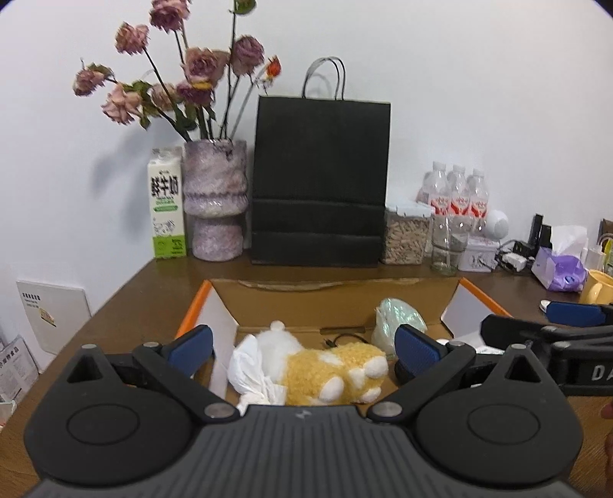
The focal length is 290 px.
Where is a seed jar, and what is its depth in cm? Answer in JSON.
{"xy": [406, 239], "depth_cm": 56.3}
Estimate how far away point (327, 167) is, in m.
0.510
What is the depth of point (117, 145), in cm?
57.1
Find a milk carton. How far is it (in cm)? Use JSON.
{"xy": [167, 202], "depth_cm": 53.3}
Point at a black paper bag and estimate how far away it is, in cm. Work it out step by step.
Position in the image: (320, 183)
Edge pixels: (251, 177), (386, 185)
Apparent size = √((386 − 251)² + (185 − 177)²) = 135 px
Real size ≈ 25.4 cm
Depth = focal length × real size / apparent size = 290 × 25.4 / 135 = 54.6 cm
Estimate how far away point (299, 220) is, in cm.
53.9
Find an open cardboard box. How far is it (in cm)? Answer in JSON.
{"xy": [337, 303], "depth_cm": 34.0}
